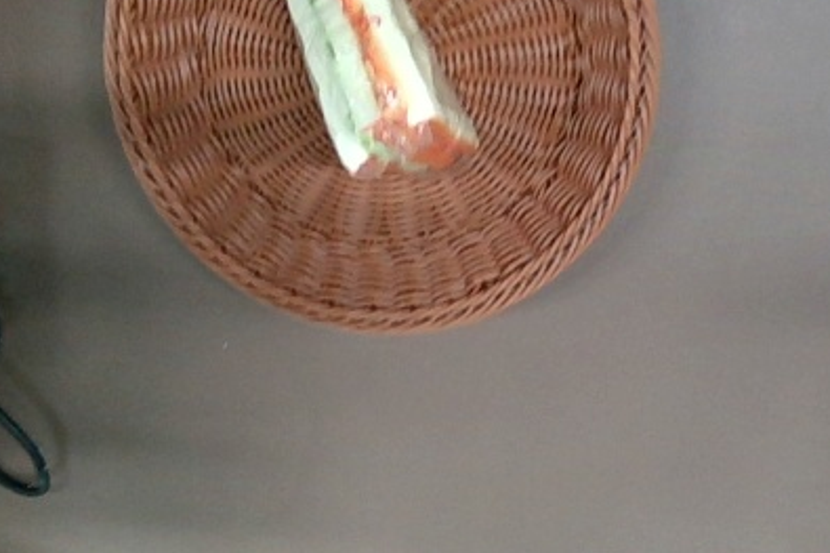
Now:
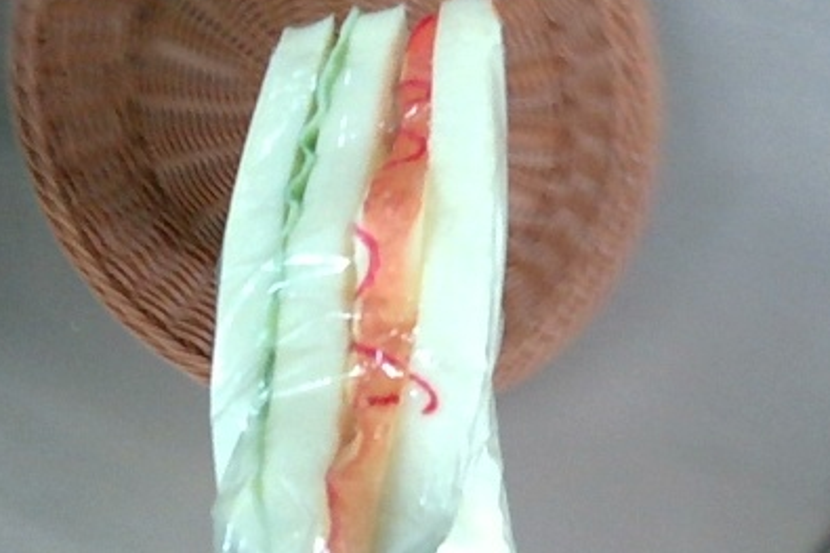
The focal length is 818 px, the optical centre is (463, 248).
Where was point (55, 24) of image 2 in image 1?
[140, 79]
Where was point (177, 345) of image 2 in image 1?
[325, 307]
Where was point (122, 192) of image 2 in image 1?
[234, 203]
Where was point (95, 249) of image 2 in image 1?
[231, 254]
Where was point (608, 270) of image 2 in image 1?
[650, 97]
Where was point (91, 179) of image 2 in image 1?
[207, 199]
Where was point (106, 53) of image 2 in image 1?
[183, 93]
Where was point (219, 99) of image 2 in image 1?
[284, 97]
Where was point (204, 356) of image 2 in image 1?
[350, 308]
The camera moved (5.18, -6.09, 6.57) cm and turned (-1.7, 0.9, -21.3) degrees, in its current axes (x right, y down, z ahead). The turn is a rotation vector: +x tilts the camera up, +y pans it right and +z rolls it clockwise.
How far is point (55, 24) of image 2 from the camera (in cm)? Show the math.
Same point in image 1: (140, 79)
Lens distortion: small
Without the rotation = (140, 79) rotated by (1.7, -0.9, 21.3) degrees = (212, -57)
Disparity in x = 212 - 55 = 157 px
Pixels from centre = 212 - 463 = -251 px
Depth = (focal length * move right - pixels from centre * move ahead) / disparity = (818 * 5.18 - (-251) * 6.57) / 157 = (4237.24 - (-1649.07)) / 157 = 5886.31 / 157 = 37.5 cm
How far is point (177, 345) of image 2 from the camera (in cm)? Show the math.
Same point in image 1: (325, 307)
Lens distortion: small
Without the rotation = (325, 307) rotated by (1.7, -0.9, 21.3) degrees = (305, 227)
Disparity in x = 305 - 177 = 128 px
Pixels from centre = 305 - 463 = -158 px
Depth = (focal length * move right - pixels from centre * move ahead) / disparity = (818 * 5.18 - (-158) * 6.57) / 128 = (4237.24 - (-1038.06)) / 128 = 5275.3 / 128 = 41.2 cm
